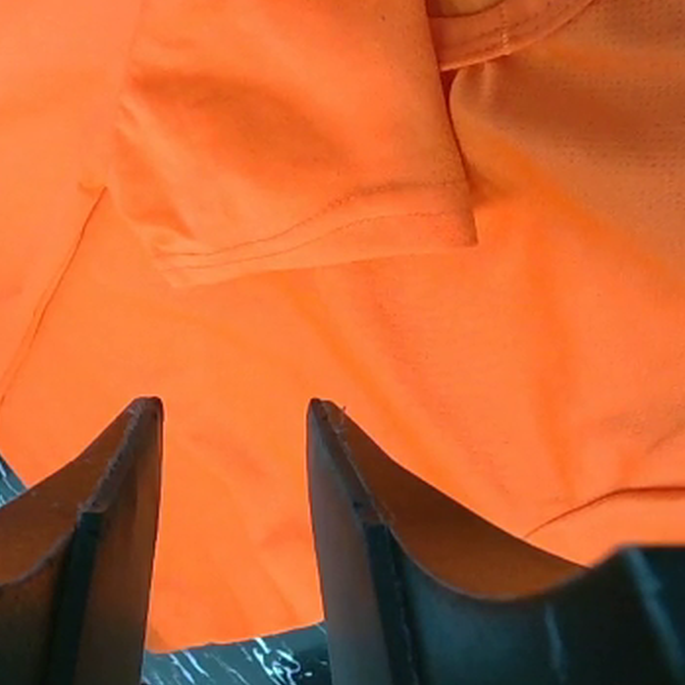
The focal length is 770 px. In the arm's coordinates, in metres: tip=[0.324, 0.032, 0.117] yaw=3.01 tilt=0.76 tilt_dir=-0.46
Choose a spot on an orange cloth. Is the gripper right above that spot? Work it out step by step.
Orange cloth: at (562, 260)
Going straight down, the gripper lands at: (455, 237)
Offset right in the picture ~ 0.024 m
Offset up in the picture ~ -0.003 m
Picture right, in the arm's axes = (cos(yaw), sin(yaw)) = (cos(3.01), sin(3.01)) = (-0.991, 0.131)
Picture up, in the arm's axes = (-sin(yaw), cos(yaw)) = (-0.131, -0.991)
Move = offset right * picture right + offset up * picture up = 0.024 * (-0.991, 0.131) + (-0.003) * (-0.131, -0.991) = (-0.023, 0.006) m
Goal = tip + move = (0.324, 0.032) + (-0.023, 0.006) = (0.301, 0.038) m
Distance to move = sqrt((-0.023)**2 + 0.006**2) = 0.024 m
Lined up (within 0.02 m)? 0.024 >= 0.02, so no
